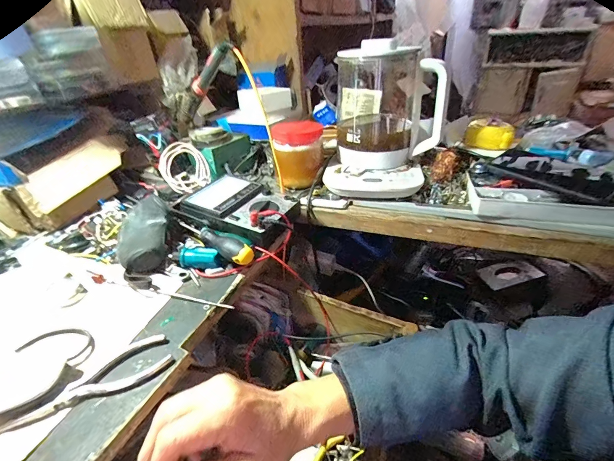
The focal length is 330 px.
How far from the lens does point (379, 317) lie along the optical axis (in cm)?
47.8

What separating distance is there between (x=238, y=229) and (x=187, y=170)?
0.274 meters

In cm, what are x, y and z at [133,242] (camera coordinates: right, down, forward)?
(-24.7, 1.7, 46.8)

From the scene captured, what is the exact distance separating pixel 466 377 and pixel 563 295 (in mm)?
506

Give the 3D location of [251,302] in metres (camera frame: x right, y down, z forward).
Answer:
(-0.091, 0.119, 0.547)

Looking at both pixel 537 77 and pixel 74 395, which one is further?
pixel 537 77

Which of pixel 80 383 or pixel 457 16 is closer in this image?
pixel 80 383

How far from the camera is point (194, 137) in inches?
25.56

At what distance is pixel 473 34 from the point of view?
6.708ft

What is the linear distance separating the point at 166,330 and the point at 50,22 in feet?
1.744

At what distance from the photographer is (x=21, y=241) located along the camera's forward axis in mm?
515

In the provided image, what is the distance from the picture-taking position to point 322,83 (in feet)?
4.849

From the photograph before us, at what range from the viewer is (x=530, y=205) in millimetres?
453

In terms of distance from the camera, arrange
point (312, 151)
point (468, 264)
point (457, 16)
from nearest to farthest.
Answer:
point (312, 151), point (468, 264), point (457, 16)

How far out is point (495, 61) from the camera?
215.7 centimetres

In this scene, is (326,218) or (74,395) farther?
(326,218)

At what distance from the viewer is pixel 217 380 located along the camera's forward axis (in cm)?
29.6

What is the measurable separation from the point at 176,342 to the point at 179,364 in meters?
0.028

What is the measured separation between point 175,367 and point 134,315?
104mm

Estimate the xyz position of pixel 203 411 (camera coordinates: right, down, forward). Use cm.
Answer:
(-8.0, 13.9, 25.5)

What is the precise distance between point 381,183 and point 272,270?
228mm

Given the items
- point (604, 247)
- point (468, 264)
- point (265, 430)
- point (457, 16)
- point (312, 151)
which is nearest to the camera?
point (265, 430)

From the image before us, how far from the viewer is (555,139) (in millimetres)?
545
